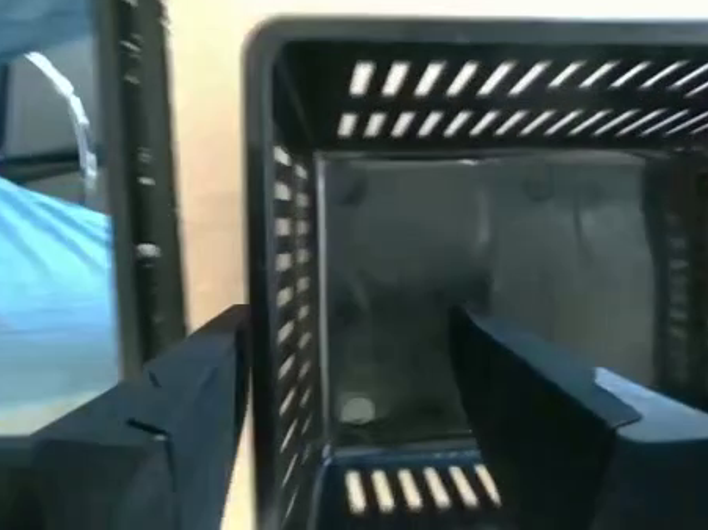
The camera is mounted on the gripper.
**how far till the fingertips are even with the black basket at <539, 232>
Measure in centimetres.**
4.4 cm

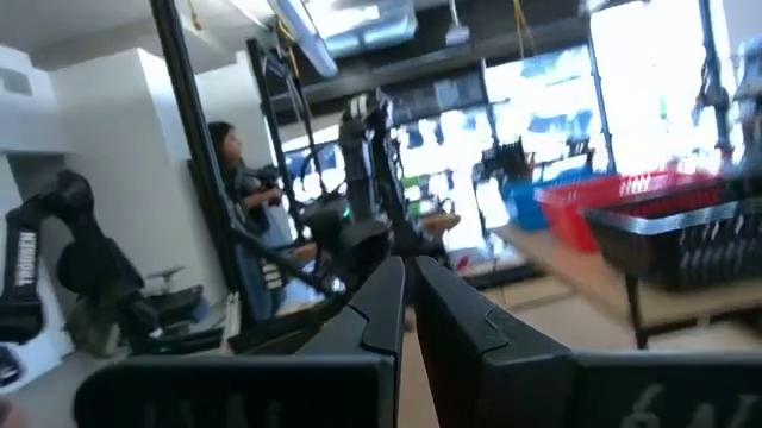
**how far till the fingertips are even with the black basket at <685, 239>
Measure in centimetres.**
13.5 cm

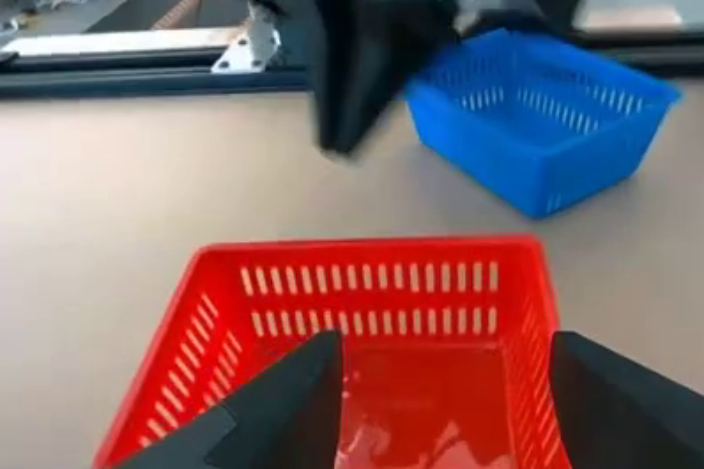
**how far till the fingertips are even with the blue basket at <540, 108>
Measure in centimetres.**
34.0 cm

